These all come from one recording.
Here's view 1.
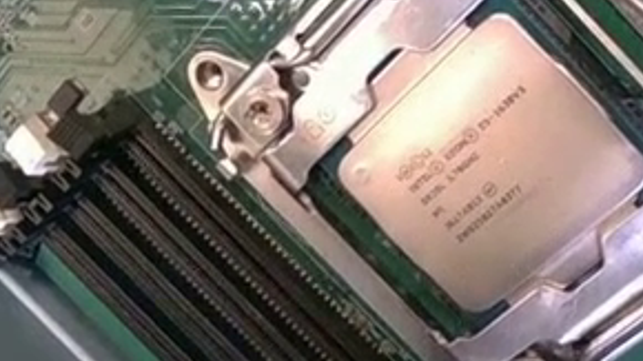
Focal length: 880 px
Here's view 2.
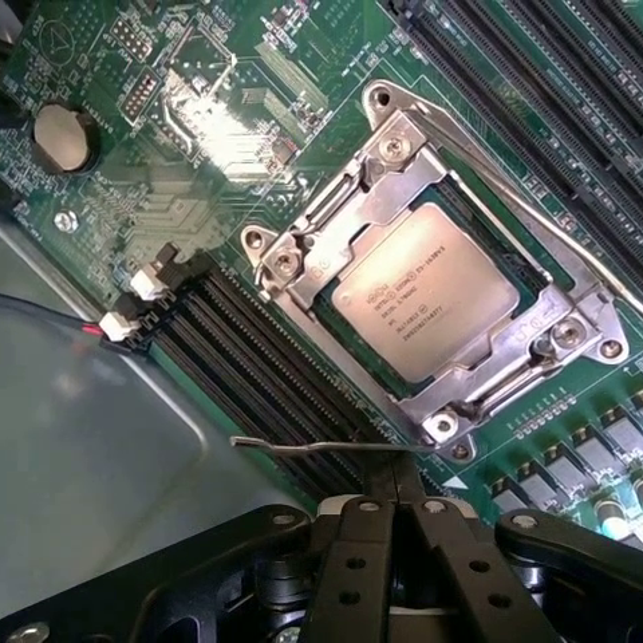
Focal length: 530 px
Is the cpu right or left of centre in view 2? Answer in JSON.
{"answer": "right"}
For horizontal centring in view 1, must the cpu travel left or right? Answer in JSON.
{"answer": "left"}
